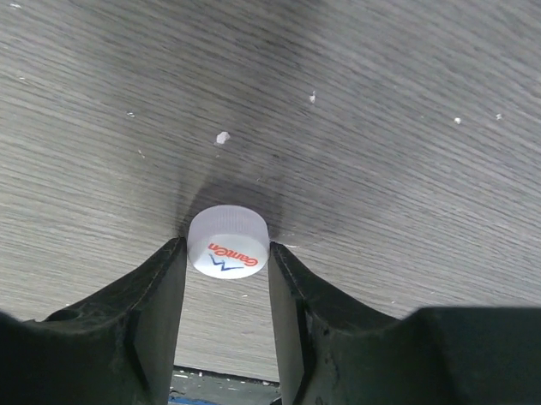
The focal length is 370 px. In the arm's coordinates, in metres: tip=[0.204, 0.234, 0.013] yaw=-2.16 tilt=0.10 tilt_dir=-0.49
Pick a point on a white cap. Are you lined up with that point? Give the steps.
White cap: at (229, 243)
Where the gripper would land: (225, 248)
Offset right in the image: about 0.002 m
Offset up in the image: about 0.015 m
Image right, in the arm's axes = (cos(yaw), sin(yaw)) = (cos(-2.16), sin(-2.16)) = (-0.556, -0.831)
Image up, in the arm's axes = (-sin(yaw), cos(yaw)) = (0.831, -0.556)
Move = offset right * image right + offset up * image up = 0.002 * (-0.556, -0.831) + 0.015 * (0.831, -0.556) = (0.011, -0.010) m
New position = tip + move = (0.204, 0.234) + (0.011, -0.010) = (0.215, 0.224) m
Length of the move = sqrt(0.011^2 + (-0.010)^2) = 0.015 m
Lined up (within 0.02 m)? 0.015 < 0.02, so yes
